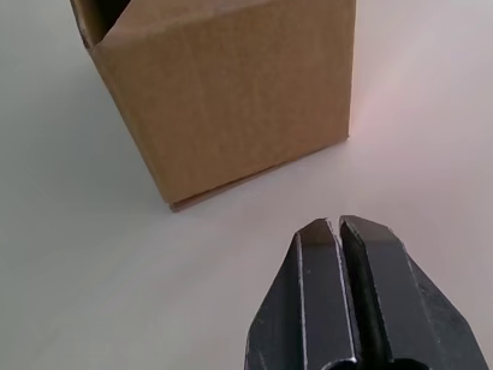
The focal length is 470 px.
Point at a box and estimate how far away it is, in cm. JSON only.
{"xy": [218, 31], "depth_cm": 11.7}
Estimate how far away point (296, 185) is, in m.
0.162
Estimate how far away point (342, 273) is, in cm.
7.2
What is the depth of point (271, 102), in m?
0.143
